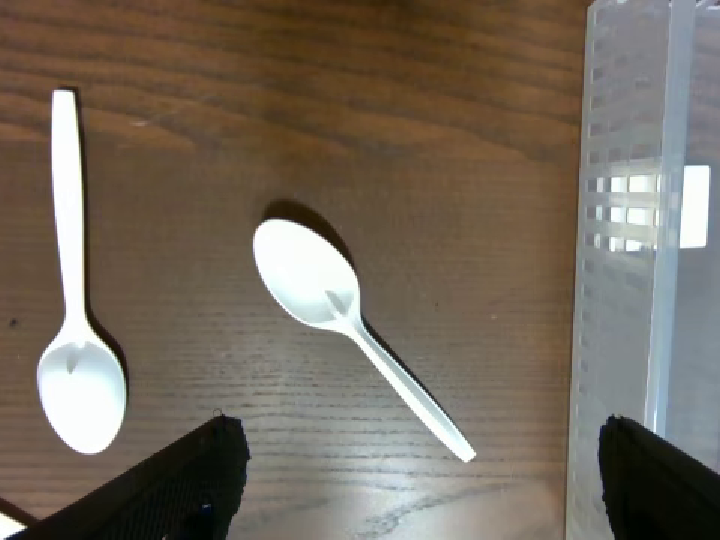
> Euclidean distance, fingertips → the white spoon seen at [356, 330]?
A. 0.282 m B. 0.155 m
B. 0.155 m
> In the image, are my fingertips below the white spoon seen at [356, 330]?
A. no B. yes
B. yes
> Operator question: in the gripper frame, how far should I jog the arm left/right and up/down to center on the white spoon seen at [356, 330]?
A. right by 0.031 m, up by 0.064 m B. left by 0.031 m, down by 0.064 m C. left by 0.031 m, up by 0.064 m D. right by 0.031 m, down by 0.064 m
B. left by 0.031 m, down by 0.064 m
